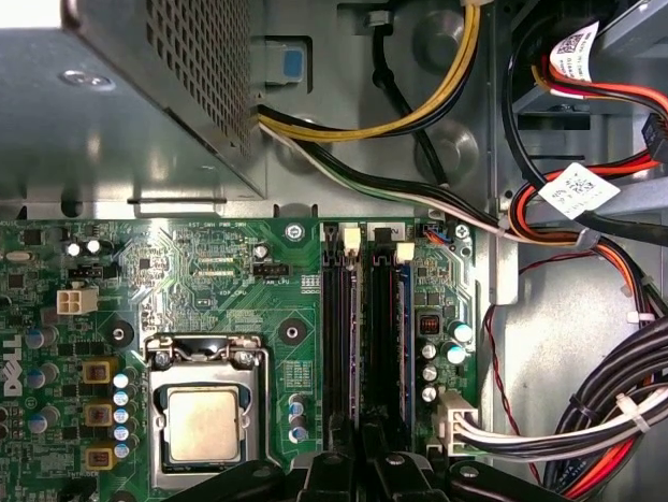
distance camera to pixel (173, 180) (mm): 137
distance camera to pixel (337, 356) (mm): 179
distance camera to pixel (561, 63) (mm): 133
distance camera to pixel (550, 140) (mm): 194
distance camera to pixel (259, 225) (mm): 185
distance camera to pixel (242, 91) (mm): 137
